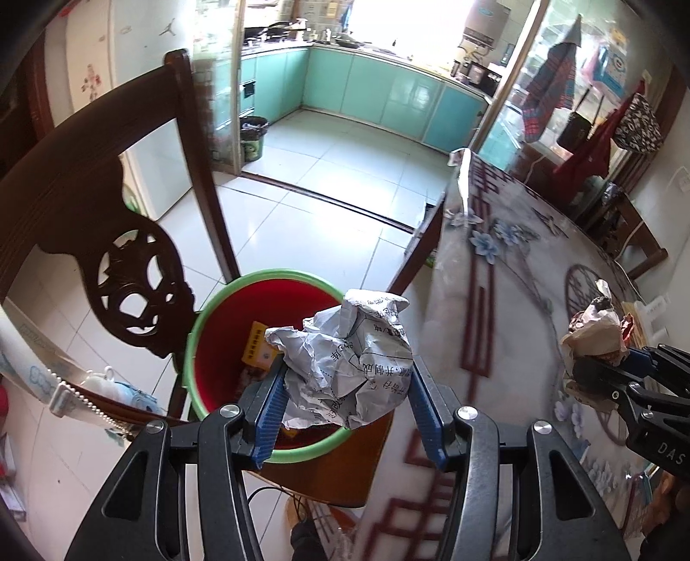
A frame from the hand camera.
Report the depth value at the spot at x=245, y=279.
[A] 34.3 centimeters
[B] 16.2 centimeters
A
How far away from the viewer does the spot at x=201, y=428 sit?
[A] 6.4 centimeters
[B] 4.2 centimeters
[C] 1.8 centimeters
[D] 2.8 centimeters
A
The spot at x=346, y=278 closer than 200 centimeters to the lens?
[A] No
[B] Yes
B
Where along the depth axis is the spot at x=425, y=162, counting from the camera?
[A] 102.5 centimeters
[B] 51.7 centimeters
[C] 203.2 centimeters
C
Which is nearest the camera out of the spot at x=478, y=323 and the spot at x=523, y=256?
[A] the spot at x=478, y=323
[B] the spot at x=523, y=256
A
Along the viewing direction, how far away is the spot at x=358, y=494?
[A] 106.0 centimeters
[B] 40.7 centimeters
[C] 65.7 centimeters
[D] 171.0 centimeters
B
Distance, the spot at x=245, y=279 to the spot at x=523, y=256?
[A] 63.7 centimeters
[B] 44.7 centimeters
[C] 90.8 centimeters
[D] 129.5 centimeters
B
